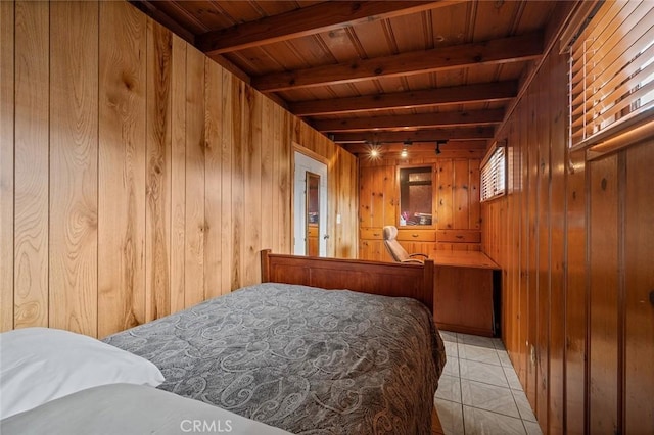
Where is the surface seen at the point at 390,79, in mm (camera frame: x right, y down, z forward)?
(574, -1245, 2521)

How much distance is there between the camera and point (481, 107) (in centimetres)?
315

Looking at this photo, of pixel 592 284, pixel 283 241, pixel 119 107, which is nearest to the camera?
pixel 592 284

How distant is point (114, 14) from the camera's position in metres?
1.36

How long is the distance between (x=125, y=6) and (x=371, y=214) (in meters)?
4.29

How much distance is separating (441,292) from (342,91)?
2.44 meters

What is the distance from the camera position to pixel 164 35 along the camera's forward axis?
1604 millimetres

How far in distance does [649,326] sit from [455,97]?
2.35 meters

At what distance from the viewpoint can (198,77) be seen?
184cm

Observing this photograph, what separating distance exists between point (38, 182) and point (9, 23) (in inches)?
22.9

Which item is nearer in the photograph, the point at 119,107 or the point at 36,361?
the point at 36,361

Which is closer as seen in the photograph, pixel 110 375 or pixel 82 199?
pixel 110 375

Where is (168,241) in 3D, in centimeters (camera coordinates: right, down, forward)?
(-93, 14, 165)

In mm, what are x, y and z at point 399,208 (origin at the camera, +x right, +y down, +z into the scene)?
(1271, -153, 4945)

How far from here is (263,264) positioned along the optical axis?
7.86ft

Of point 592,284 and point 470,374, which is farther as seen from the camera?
point 470,374

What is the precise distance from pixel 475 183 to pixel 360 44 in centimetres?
336

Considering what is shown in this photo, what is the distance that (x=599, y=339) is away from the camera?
1.03m

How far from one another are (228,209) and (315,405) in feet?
5.23

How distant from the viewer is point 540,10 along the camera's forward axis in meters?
1.58

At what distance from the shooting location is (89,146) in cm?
128

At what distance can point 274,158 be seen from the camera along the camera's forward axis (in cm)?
266

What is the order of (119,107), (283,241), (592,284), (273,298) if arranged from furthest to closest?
(283,241), (273,298), (119,107), (592,284)
